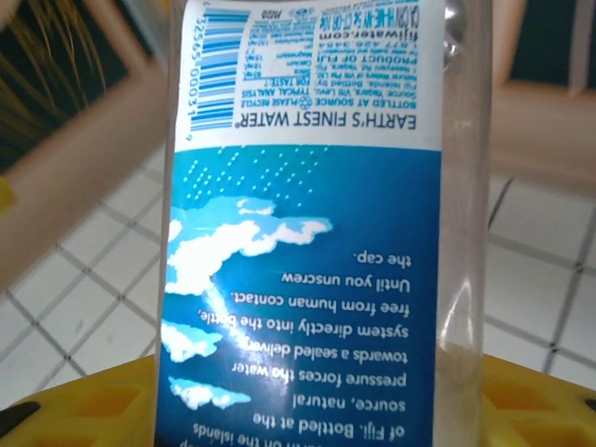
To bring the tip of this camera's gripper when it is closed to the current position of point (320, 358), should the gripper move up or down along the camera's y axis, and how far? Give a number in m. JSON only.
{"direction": "up", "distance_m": 0.016}

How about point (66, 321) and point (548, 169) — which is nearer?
point (548, 169)

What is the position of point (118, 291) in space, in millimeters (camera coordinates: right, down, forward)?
(-264, 95, 540)

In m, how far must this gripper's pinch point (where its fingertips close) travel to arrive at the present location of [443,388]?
0.046

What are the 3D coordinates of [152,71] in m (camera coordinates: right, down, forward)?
(-0.298, -0.320, 0.748)

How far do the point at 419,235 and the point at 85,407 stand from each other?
0.066 meters

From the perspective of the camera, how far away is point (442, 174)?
0.052m

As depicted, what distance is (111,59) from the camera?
67.8cm

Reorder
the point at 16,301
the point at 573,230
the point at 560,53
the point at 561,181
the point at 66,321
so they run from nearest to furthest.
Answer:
the point at 560,53 < the point at 573,230 < the point at 561,181 < the point at 66,321 < the point at 16,301

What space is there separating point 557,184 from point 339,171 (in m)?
0.523

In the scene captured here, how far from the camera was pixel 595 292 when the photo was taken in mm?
377

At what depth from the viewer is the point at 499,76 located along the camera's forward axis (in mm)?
430

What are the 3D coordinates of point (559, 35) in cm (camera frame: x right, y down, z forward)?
(26.4, -19.3, 36.7)

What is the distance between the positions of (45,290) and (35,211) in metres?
0.160

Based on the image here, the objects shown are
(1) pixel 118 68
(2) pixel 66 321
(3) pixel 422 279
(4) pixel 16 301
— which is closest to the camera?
(3) pixel 422 279

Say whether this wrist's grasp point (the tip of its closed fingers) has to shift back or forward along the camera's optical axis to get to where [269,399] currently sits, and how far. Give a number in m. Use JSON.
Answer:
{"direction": "back", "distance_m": 0.041}

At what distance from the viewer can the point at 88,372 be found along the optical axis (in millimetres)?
473

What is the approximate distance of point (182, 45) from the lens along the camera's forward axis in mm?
59

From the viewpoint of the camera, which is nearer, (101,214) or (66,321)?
(66,321)

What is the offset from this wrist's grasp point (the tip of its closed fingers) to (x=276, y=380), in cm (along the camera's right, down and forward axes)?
(-0.5, -1.3, -4.2)

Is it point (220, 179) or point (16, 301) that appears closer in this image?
point (220, 179)

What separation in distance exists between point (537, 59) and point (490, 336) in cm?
30.1

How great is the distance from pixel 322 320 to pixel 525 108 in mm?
501

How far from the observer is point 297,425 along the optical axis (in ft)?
0.168

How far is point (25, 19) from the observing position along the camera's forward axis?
0.565 m

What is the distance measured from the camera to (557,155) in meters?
0.460

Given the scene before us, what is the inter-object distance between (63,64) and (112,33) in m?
0.106
